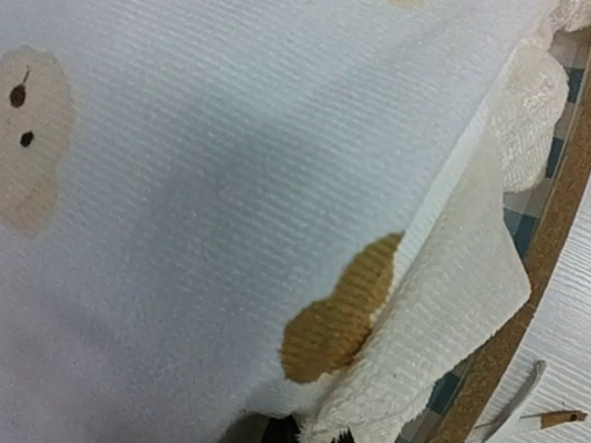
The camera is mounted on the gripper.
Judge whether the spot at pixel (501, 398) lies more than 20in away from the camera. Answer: no
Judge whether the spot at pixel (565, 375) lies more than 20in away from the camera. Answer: no
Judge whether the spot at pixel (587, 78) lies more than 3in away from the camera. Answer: yes
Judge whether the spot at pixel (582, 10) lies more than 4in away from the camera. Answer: yes
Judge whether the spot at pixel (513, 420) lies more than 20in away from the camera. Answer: no
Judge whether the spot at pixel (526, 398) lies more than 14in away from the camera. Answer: no
